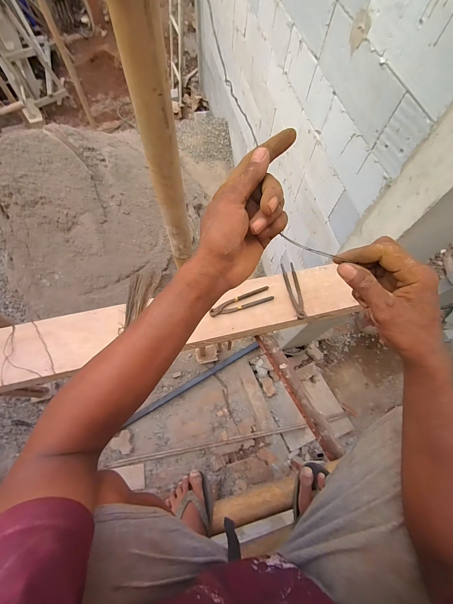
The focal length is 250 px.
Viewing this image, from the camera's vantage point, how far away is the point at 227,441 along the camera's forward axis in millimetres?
2373

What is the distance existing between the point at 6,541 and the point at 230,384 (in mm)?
2569

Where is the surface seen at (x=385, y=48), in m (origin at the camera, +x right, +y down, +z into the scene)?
(0.585, -0.928, 0.978)

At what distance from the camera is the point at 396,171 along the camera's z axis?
3.265 feet

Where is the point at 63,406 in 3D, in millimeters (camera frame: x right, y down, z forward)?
(-169, 109, 255)

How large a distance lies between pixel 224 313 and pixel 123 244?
1.96 metres

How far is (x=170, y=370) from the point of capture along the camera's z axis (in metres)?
2.51

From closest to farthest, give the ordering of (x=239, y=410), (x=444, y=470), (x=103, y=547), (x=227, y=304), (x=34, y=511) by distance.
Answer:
(x=34, y=511) < (x=103, y=547) < (x=444, y=470) < (x=227, y=304) < (x=239, y=410)

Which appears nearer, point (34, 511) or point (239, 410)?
point (34, 511)

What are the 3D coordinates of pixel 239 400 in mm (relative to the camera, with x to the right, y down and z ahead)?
(135, 1035, 2568)

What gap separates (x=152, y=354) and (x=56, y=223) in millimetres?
2543

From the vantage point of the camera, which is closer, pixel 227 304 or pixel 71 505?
pixel 71 505

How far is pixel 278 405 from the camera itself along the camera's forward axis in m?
2.69

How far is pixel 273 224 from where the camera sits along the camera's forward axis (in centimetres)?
27.4

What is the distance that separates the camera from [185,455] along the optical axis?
2.33 meters

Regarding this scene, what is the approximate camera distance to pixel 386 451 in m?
0.35

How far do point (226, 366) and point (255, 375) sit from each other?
330 millimetres

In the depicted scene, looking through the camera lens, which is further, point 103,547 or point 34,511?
point 103,547

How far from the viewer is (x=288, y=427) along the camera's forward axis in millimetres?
2460

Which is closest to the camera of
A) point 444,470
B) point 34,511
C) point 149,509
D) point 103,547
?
point 34,511

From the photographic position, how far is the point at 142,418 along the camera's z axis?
8.016ft

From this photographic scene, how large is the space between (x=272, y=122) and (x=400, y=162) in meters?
1.51

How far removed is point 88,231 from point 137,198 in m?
0.56
